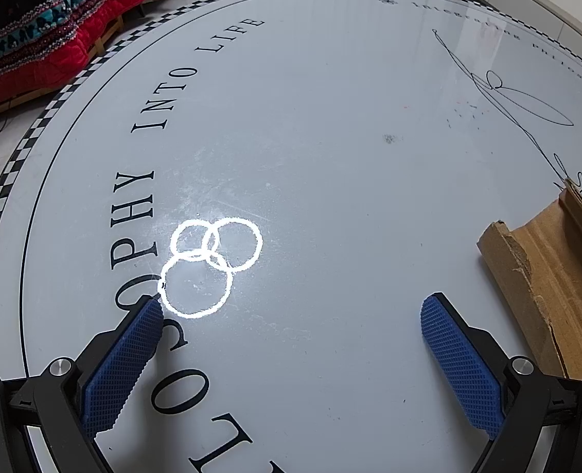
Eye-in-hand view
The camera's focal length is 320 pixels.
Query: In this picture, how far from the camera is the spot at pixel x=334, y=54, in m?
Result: 0.23
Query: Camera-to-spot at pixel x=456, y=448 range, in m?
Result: 0.09
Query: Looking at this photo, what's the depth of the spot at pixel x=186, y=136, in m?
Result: 0.17
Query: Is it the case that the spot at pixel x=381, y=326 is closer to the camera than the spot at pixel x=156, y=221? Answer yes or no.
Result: Yes
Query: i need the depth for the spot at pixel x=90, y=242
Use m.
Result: 0.14
